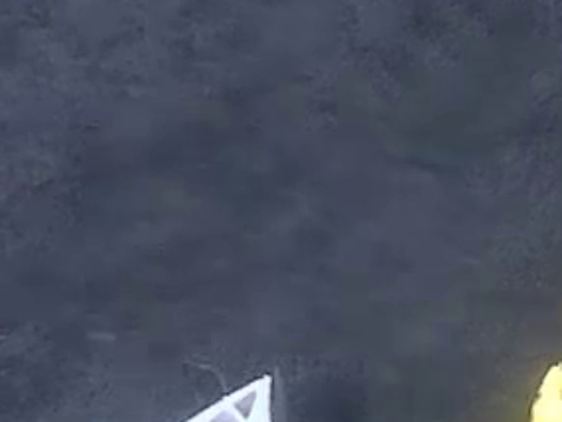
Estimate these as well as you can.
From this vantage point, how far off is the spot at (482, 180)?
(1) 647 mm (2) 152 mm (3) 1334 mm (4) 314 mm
(2)
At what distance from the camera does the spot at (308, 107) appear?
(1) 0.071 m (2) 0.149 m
(2)
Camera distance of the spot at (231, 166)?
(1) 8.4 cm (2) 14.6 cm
(2)
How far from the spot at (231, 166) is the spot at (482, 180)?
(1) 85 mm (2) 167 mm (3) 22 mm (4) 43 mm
(4)
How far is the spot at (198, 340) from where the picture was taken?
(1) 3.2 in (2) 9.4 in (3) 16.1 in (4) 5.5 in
(4)
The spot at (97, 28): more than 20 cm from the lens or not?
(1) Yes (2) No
(2)
